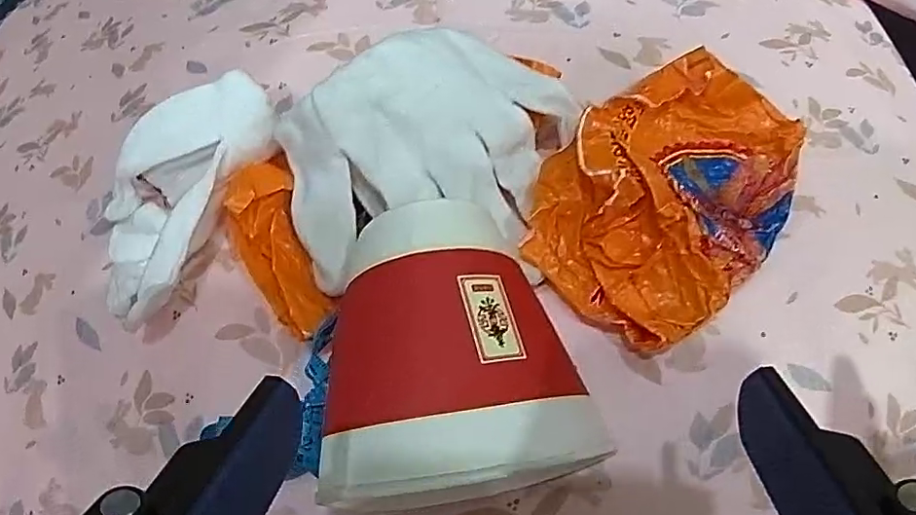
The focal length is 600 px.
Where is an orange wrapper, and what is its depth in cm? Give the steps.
Pixel: (667, 197)
Opposite edges: (579, 129), (754, 270)
Size in pixels = √((754 - 579)² + (270 - 129)²) = 225 px
Physical size ≈ 8.5 cm
Depth = focal length × physical size / size in pixels = 600 × 8.5 / 225 = 22.7 cm
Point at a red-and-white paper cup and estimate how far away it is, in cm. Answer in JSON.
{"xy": [456, 390], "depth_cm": 15.2}
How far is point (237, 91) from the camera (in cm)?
21.4
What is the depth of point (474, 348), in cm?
16.0
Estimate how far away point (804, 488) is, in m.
0.082
